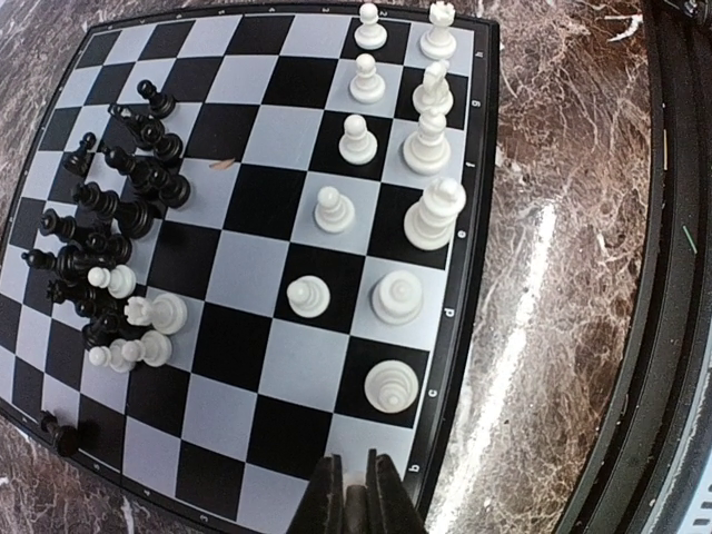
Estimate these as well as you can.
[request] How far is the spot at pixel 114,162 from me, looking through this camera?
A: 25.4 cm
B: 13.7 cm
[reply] B
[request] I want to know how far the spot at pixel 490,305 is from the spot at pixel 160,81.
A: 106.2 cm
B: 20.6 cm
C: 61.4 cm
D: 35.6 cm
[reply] B
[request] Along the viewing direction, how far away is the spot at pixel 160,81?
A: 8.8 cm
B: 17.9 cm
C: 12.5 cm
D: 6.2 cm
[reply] B
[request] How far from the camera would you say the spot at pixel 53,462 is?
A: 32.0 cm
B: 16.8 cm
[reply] B
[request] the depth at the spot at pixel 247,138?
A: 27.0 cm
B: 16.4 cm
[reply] B
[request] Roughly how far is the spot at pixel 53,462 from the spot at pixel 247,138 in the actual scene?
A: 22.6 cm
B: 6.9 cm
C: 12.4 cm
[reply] A
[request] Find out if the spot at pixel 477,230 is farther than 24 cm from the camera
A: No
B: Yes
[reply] A
